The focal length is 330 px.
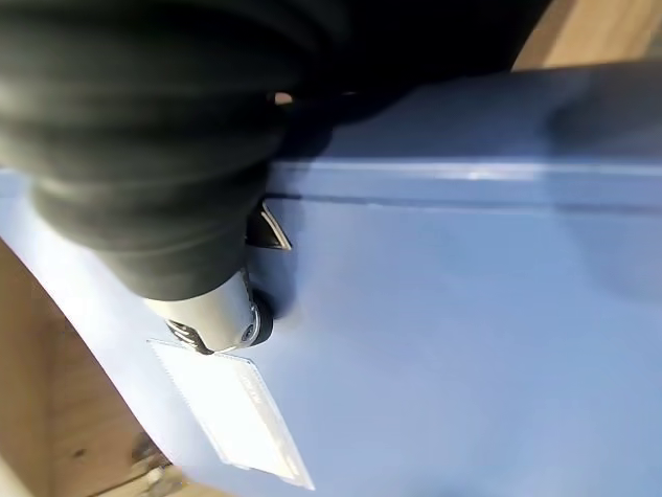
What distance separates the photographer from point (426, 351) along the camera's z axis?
0.099m

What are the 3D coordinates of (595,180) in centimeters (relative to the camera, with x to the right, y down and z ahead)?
(4.9, -1.2, 6.3)

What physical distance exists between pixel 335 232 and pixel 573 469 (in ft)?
0.357

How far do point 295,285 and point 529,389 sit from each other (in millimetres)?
73

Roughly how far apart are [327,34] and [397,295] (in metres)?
0.064

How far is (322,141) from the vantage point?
8.3 centimetres

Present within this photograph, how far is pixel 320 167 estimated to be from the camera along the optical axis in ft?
0.257

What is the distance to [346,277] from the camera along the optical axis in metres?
0.094

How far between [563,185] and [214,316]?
80mm

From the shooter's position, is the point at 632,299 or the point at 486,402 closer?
the point at 632,299

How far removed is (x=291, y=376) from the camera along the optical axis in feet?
0.400

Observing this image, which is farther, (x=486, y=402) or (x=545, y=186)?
(x=486, y=402)

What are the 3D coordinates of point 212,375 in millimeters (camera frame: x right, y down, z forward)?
(-51, 55, 138)

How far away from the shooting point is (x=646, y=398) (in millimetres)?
82

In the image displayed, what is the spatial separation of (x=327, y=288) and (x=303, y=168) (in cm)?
3.6

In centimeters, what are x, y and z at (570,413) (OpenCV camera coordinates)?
(6.7, 4.7, 9.3)

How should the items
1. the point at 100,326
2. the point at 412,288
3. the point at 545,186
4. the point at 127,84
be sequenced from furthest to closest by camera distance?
1. the point at 100,326
2. the point at 412,288
3. the point at 545,186
4. the point at 127,84

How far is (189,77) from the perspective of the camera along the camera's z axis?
0.049 metres

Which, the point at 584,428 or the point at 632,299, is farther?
the point at 584,428

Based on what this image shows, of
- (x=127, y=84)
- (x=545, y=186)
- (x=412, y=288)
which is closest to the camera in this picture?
(x=127, y=84)

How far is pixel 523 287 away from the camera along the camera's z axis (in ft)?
0.262

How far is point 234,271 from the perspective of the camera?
8.2 centimetres

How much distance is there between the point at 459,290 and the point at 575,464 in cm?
7.5
